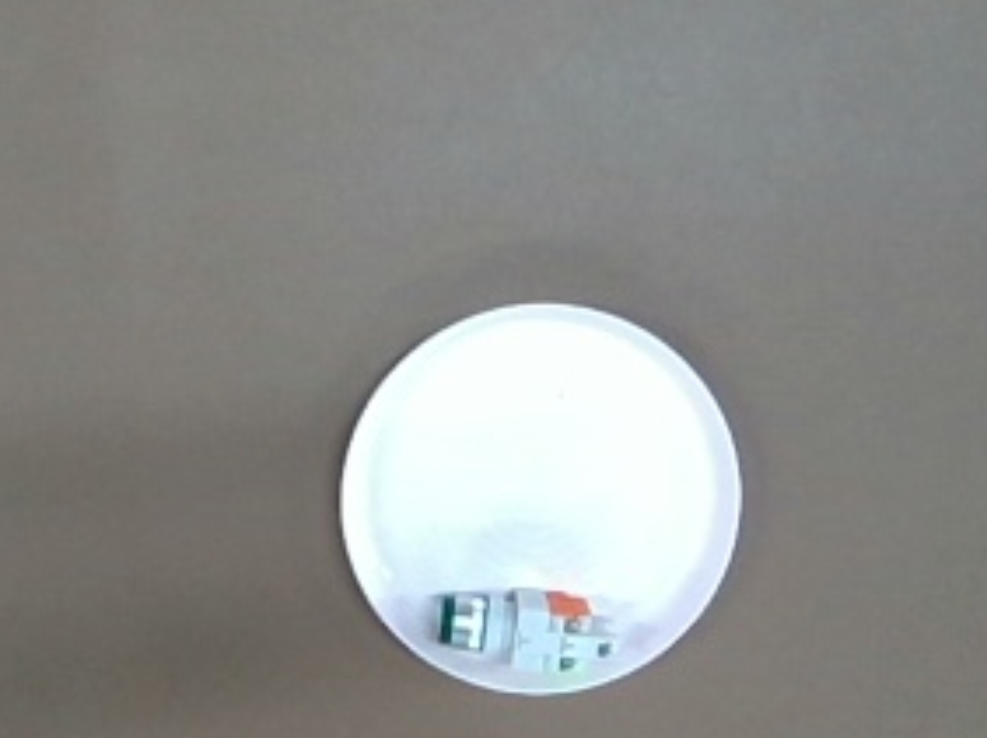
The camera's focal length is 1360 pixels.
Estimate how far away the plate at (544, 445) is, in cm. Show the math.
Physical size ≈ 18.5 cm
Opposite edges: (341, 500), (740, 500)
Size in pixels = 740 - 341 = 399 px
Distance = focal length * physical size / size in pixels = 1360 * 18.5 / 399 = 63.1 cm
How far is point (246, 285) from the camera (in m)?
0.63
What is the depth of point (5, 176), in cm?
63.0
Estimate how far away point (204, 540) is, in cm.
65.4
